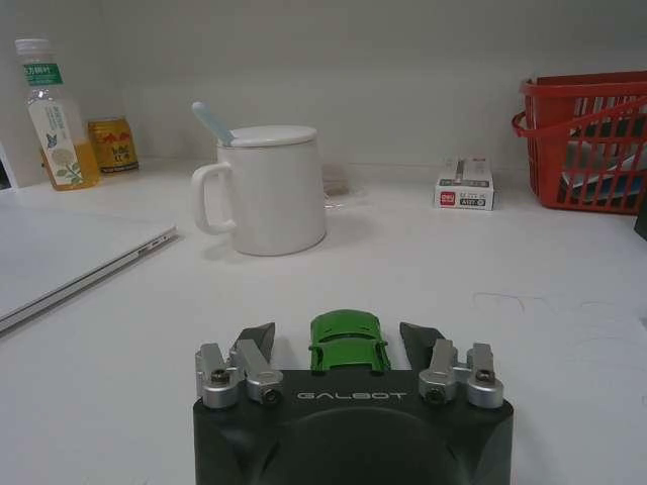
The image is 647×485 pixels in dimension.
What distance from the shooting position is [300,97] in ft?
2.050

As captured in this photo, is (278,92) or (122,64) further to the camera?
(122,64)

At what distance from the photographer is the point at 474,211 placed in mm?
401

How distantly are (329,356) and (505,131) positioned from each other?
1.540 feet

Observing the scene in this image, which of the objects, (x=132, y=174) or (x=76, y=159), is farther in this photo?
(x=132, y=174)

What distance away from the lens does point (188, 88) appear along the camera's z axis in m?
0.706

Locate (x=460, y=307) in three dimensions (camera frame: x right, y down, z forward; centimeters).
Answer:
(8.9, 3.9, 24.8)

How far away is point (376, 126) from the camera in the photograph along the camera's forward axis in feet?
1.948

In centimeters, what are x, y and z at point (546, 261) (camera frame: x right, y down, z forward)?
(17.1, 1.2, 29.6)

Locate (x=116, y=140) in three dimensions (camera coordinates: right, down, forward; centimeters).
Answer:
(-32.8, -17.0, 64.2)

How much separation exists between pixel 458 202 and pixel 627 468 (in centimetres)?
29.2

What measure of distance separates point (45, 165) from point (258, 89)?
339mm

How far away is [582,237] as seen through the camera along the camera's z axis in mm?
328

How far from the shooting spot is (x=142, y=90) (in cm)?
75.2

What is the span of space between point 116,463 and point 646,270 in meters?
0.339

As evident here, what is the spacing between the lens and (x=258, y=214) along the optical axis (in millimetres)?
318

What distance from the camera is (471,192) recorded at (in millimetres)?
400

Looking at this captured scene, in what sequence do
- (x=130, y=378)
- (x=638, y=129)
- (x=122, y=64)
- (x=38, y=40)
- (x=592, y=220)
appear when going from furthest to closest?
(x=122, y=64)
(x=38, y=40)
(x=592, y=220)
(x=638, y=129)
(x=130, y=378)

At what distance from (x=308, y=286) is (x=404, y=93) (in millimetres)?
390

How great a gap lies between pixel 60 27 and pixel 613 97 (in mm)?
788

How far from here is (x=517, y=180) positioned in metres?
0.491

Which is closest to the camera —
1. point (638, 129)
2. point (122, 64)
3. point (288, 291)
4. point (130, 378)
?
point (130, 378)

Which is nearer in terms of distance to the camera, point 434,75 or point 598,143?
point 598,143
